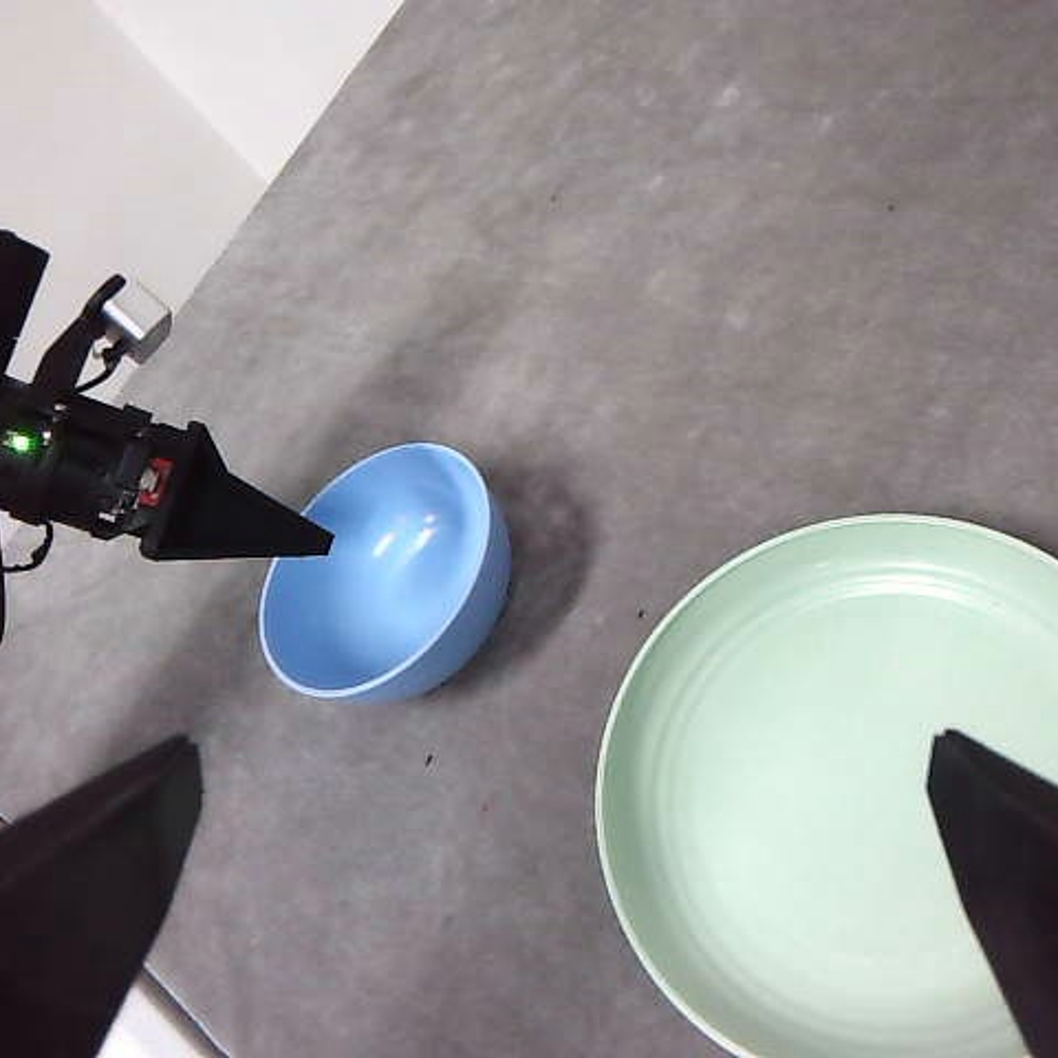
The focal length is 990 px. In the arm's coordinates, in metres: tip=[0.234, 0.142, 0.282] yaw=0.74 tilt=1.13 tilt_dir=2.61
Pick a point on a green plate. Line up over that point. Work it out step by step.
Green plate: at (779, 880)
Going straight down, the gripper lands: below the picture
Error right in the picture: about -0.059 m
Error up in the picture: about 0.069 m
Picture right, in the arm's axes = (cos(yaw), sin(yaw)) = (cos(0.74), sin(0.74)) = (0.738, 0.674)
Picture up, in the arm's axes = (-sin(yaw), cos(yaw)) = (-0.674, 0.738)
Move = error right * picture right + error up * picture up = -0.059 * (0.738, 0.674) + 0.069 * (-0.674, 0.738) = (-0.090, 0.011) m
Target = tip + move = (0.234, 0.142) + (-0.090, 0.011) = (0.144, 0.153) m
Distance to move = sqrt((-0.090)^2 + 0.011^2) = 0.091 m
Already lined up (within 0.02 m)? 0.091 >= 0.02, so no
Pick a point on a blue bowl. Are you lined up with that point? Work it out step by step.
Blue bowl: at (373, 622)
Going straight down, the gripper lands: below the picture
Error right in the picture: about -0.252 m
Error up in the picture: about 0.227 m
Picture right, in the arm's axes = (cos(yaw), sin(yaw)) = (cos(0.74), sin(0.74)) = (0.738, 0.674)
Picture up, in the arm's axes = (-sin(yaw), cos(yaw)) = (-0.674, 0.738)
Move = error right * picture right + error up * picture up = -0.252 * (0.738, 0.674) + 0.227 * (-0.674, 0.738) = (-0.339, -0.002) m
Target = tip + move = (0.234, 0.142) + (-0.339, -0.002) = (-0.105, 0.140) m
Distance to move = sqrt((-0.339)^2 + (-0.002)^2) = 0.339 m
Lined up (within 0.02 m)? 0.339 >= 0.02, so no
